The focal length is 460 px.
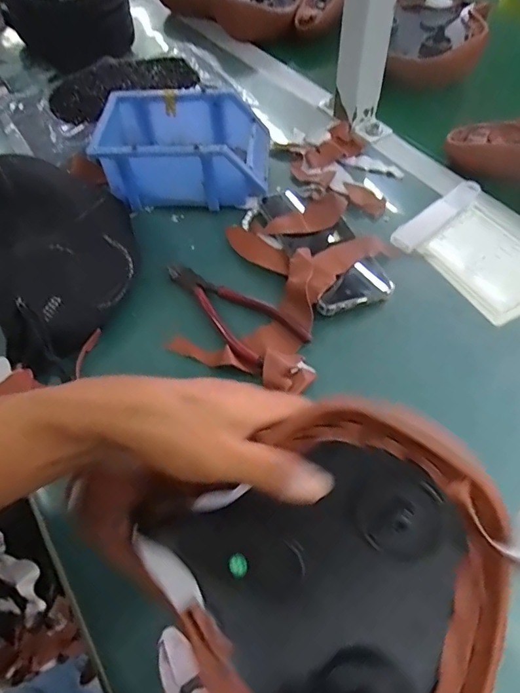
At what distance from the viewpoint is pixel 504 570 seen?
0.215 metres

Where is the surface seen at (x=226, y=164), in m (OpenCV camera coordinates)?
(-0.035, -0.188, 0.480)

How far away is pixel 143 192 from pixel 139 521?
14.31 inches

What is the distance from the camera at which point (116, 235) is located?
0.473 m

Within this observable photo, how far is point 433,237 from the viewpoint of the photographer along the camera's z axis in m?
0.476

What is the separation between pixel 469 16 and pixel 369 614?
79.6cm

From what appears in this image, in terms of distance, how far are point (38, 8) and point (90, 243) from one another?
22.95 inches

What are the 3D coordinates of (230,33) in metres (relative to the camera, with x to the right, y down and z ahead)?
(-0.049, -0.521, 0.771)

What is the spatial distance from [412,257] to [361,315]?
0.089 m

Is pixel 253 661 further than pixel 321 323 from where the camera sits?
No

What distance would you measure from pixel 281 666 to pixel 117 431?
14.7cm

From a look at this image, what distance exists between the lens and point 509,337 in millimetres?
415

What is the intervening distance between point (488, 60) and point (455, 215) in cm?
80.0

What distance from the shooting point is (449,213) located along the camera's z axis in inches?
19.42

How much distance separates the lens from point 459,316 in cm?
43.2

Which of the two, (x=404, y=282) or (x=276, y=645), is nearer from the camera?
(x=276, y=645)

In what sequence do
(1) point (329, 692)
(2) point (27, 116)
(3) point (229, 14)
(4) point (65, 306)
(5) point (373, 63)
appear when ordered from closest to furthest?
(1) point (329, 692) < (4) point (65, 306) < (5) point (373, 63) < (2) point (27, 116) < (3) point (229, 14)

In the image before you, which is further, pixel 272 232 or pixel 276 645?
pixel 272 232

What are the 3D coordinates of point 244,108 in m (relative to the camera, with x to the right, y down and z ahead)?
(-0.018, -0.278, 0.542)

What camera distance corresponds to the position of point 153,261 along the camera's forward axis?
0.452m

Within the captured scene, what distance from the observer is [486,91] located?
3.470ft

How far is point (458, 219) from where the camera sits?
19.30 inches

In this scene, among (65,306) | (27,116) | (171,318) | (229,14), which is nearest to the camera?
(65,306)
